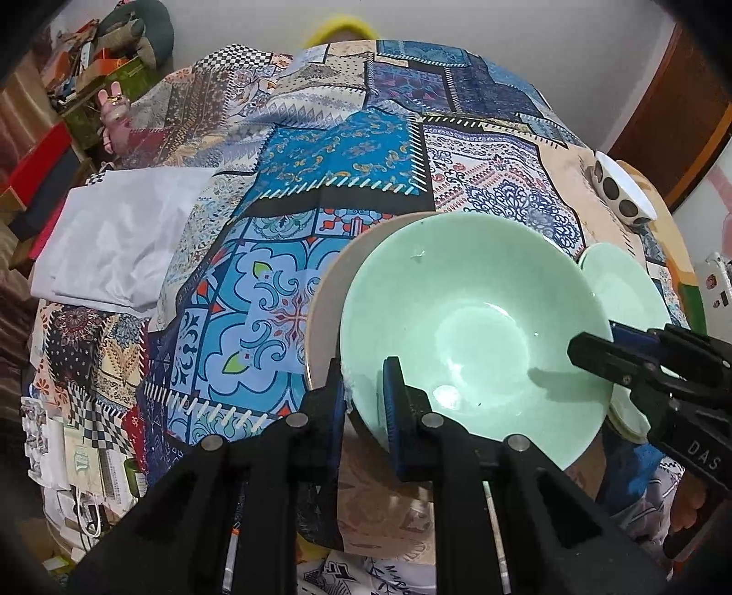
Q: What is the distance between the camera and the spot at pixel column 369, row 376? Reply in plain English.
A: Measured from the camera, the spot at pixel column 369, row 376 is 11.2 centimetres away.
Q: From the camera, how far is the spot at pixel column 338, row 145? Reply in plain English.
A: From the lens, the spot at pixel column 338, row 145 is about 26.6 centimetres away.
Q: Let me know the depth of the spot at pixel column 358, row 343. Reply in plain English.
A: The spot at pixel column 358, row 343 lies at roughly 11.4 centimetres from the camera.
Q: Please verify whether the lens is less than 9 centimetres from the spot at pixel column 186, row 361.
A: No
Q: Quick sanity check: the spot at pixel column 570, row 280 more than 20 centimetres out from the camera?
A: No
